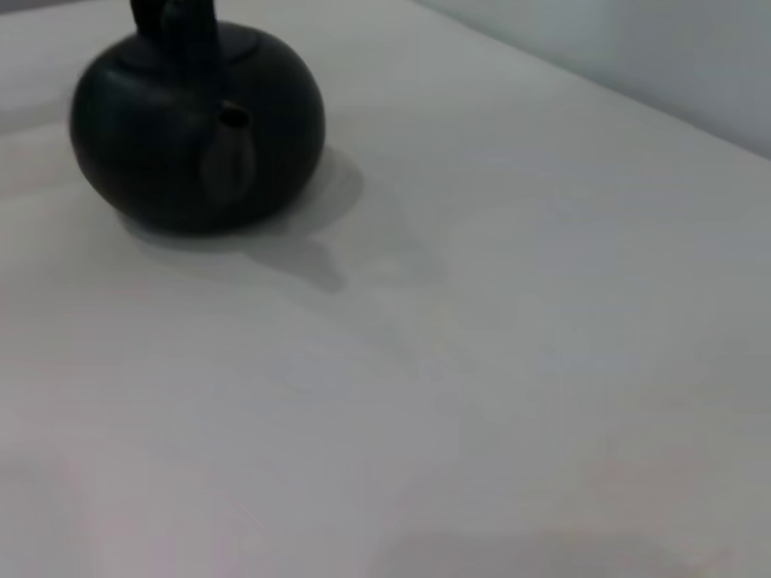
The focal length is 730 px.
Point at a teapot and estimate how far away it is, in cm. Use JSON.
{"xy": [196, 117], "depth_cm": 33.2}
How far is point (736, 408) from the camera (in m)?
0.27
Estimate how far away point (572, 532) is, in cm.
23.5
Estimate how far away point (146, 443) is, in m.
0.27
